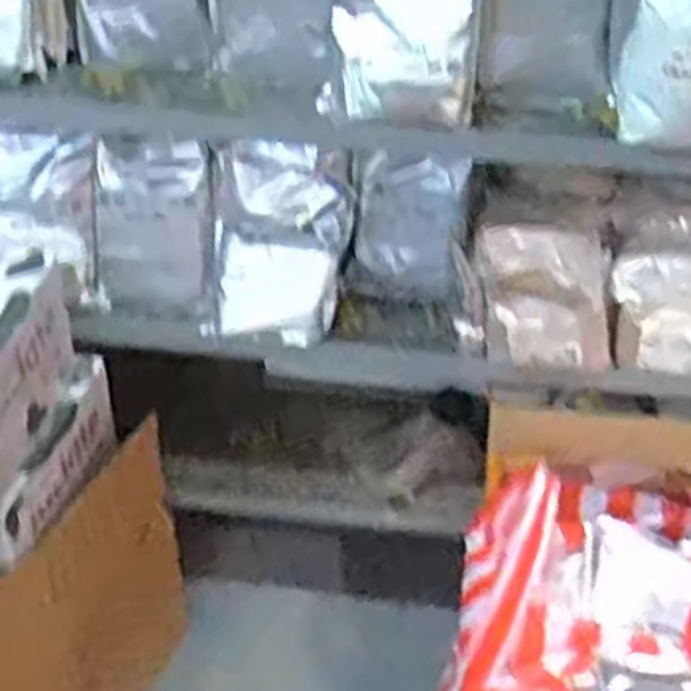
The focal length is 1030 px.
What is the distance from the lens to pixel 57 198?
4.946 feet

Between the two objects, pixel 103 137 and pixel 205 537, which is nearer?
pixel 103 137

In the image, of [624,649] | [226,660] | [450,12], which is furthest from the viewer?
[226,660]

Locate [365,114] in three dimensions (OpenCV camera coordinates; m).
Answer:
(0.026, -0.286, 1.245)

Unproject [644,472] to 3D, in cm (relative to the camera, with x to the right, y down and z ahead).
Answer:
(45.4, 19.1, 154.7)

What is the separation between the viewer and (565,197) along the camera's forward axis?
1.372 meters

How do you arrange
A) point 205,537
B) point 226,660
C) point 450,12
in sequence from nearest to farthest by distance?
point 450,12
point 226,660
point 205,537

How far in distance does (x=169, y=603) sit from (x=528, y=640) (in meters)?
0.578

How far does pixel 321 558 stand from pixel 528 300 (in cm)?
85.3

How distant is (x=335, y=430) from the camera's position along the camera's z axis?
1.752 m

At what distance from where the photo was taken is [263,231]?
1498mm

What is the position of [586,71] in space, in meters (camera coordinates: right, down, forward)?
(0.312, -0.355, 1.282)

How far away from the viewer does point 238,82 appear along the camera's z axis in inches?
55.79

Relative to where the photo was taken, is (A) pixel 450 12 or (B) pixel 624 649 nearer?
(A) pixel 450 12

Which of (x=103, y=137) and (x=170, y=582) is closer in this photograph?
(x=103, y=137)

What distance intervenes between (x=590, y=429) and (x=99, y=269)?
0.768 metres

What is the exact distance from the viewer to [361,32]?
4.067 ft

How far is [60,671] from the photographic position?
1544mm

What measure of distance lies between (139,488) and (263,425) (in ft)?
0.811

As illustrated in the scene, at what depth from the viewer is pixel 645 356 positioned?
1404 mm

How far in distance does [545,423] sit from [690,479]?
0.772 ft

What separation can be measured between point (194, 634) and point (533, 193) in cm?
87.6

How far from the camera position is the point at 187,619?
1.693 m
